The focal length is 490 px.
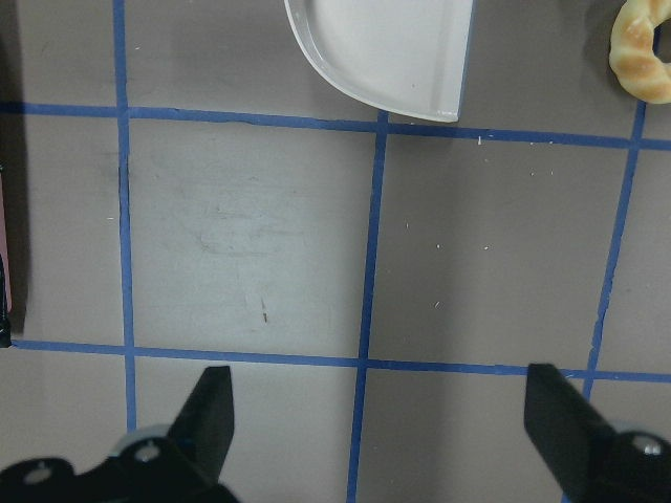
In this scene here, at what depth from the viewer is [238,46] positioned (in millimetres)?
436

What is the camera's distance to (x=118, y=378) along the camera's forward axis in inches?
20.10

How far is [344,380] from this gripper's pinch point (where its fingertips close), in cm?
36.8

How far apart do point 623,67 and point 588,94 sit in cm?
3.4

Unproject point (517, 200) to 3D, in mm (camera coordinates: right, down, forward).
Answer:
(167, -48, 471)

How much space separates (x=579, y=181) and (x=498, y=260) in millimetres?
106

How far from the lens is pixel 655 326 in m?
0.503

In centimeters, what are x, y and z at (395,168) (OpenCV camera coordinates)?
(4.9, -7.7, 46.2)

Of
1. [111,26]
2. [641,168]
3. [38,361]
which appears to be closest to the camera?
[111,26]

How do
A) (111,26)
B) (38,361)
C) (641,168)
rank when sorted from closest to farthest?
(111,26), (641,168), (38,361)

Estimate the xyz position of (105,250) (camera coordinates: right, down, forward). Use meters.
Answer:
(-0.233, 0.001, 0.478)

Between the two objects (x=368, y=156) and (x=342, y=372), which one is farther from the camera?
(x=342, y=372)

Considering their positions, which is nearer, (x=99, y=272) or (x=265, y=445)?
(x=99, y=272)

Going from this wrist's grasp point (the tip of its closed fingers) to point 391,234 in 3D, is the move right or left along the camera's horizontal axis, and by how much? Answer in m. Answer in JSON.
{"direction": "right", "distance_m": 0.035}

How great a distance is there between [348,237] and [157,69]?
23.1 centimetres

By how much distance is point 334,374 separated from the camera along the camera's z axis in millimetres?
512

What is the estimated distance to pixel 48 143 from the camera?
454 millimetres

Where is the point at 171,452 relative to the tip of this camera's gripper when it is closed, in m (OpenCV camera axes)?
(-0.045, 0.001, -0.063)

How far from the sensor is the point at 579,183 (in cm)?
46.8

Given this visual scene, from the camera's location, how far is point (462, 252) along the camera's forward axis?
48.2 cm

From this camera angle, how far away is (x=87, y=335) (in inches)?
19.65

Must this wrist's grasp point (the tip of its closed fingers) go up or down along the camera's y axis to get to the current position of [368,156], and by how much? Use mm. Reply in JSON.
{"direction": "up", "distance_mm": 126}

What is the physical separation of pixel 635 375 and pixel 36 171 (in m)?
0.635

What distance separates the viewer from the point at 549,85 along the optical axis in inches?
17.58

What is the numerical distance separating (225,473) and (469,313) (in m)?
0.316

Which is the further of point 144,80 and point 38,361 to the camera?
point 38,361

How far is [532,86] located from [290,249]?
271 millimetres
